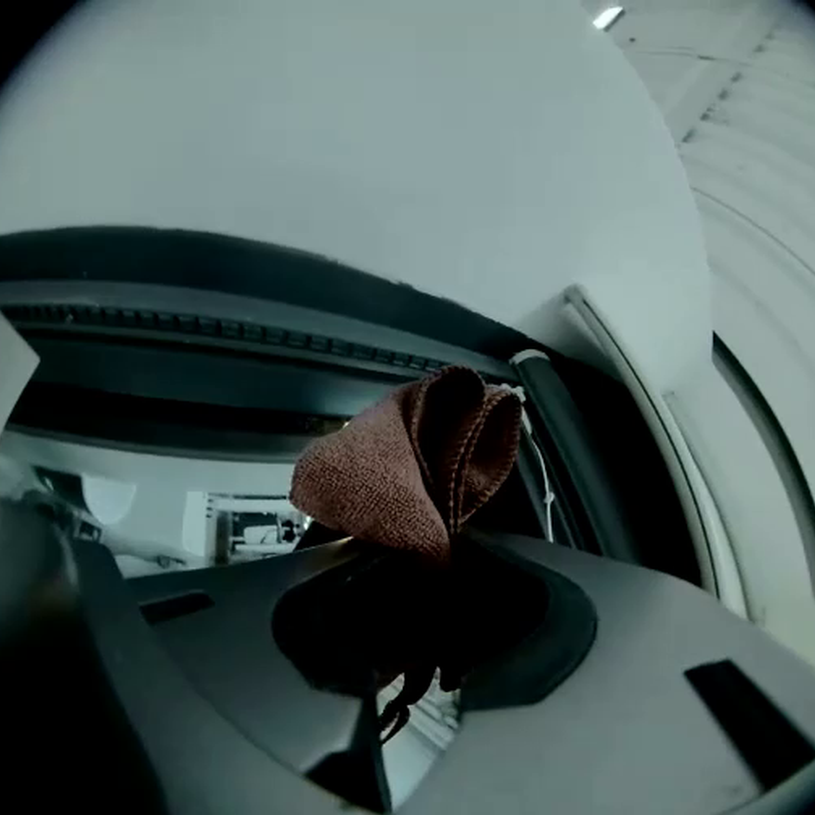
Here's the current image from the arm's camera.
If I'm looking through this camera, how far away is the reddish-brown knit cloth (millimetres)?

88

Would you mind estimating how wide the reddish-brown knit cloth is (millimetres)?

65

